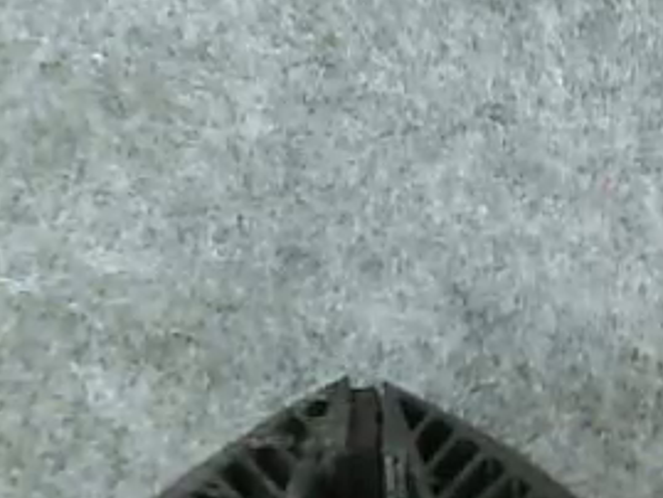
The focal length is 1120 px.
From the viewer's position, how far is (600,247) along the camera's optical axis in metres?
0.156

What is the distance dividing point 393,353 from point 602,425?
0.100 feet

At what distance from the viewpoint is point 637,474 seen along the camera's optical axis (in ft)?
0.490

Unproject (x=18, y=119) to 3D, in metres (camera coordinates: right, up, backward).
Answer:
(-0.042, 0.017, -0.157)

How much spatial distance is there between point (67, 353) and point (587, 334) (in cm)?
7.0

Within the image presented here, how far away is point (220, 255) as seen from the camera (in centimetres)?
15.4

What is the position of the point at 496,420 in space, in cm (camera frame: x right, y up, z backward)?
(2.2, -2.3, -15.1)

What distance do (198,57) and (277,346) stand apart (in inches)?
1.66

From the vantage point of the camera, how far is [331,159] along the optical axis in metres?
0.157

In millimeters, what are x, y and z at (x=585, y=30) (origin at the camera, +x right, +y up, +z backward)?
(37, 32, -163)

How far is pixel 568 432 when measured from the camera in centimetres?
15.0

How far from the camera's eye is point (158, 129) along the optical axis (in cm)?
15.7

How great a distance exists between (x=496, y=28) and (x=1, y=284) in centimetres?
7.7

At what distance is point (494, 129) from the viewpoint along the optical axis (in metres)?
0.159

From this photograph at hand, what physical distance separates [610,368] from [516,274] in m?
0.018

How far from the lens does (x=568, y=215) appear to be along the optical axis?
0.157m

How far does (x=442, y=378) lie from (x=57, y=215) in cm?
5.6

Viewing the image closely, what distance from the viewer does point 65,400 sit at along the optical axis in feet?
0.490
